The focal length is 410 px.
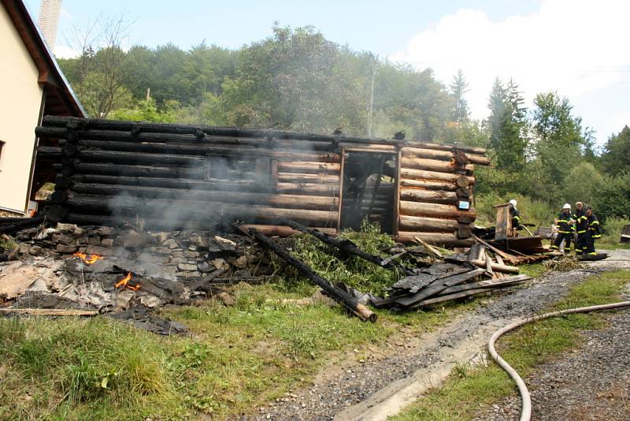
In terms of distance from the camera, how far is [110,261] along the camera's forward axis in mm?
7855

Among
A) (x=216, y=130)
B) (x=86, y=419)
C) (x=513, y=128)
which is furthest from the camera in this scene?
(x=513, y=128)

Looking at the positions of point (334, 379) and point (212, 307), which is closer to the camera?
point (334, 379)

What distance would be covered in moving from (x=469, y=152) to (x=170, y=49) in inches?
2236

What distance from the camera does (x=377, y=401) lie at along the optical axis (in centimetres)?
427

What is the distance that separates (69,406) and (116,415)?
42 cm

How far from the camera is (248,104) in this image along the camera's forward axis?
27.1 m

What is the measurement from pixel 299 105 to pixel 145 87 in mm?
30455

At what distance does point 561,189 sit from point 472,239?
32.0 metres

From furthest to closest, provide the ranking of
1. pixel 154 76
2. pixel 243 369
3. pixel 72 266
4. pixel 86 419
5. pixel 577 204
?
pixel 154 76 > pixel 577 204 > pixel 72 266 > pixel 243 369 > pixel 86 419

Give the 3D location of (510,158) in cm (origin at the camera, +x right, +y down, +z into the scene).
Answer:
(1993, -533, 4153)

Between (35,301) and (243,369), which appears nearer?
(243,369)

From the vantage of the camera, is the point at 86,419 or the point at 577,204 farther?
the point at 577,204

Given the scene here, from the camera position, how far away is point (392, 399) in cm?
420

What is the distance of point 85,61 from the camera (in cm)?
2470

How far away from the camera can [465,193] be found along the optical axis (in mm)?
11172

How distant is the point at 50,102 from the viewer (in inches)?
667

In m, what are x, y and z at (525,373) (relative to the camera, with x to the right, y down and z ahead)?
(2.25, 1.74, 4.36)

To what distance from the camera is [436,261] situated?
352 inches

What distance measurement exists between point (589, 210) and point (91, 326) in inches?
555

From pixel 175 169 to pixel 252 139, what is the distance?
6.78 feet

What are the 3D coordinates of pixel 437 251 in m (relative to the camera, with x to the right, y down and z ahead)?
(3.00, 0.99, 9.99)

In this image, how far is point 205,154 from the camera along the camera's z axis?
33.9 ft
